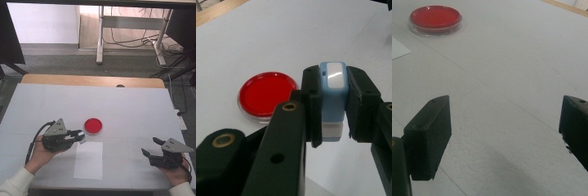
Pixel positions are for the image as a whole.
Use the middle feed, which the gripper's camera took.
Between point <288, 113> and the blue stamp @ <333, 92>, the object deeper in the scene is the blue stamp @ <333, 92>.
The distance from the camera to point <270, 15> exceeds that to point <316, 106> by 0.318 metres.
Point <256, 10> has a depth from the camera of 0.421 metres.
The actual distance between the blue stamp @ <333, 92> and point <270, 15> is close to 0.359 metres.
